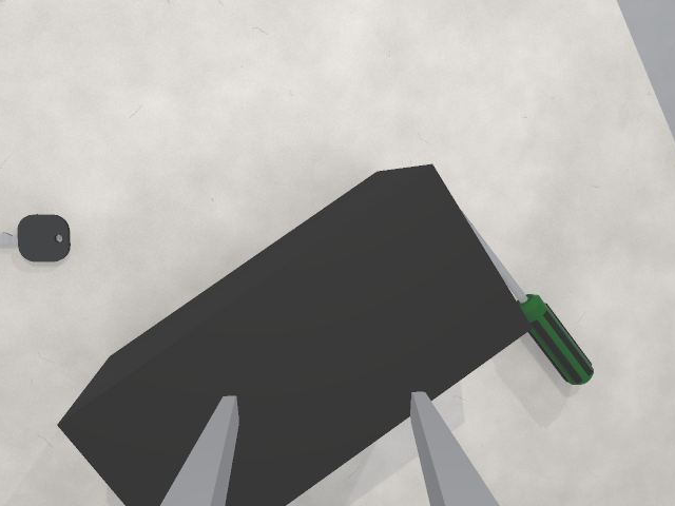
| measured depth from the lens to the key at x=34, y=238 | 10.1 in |
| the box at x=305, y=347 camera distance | 8.1 in |
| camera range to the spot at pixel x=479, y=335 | 8.6 in |
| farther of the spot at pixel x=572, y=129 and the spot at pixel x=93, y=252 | The spot at pixel x=572, y=129 |
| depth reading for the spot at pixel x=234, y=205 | 10.9 in |
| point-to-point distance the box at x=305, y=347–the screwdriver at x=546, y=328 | 6.4 in |
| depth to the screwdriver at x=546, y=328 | 11.8 in |
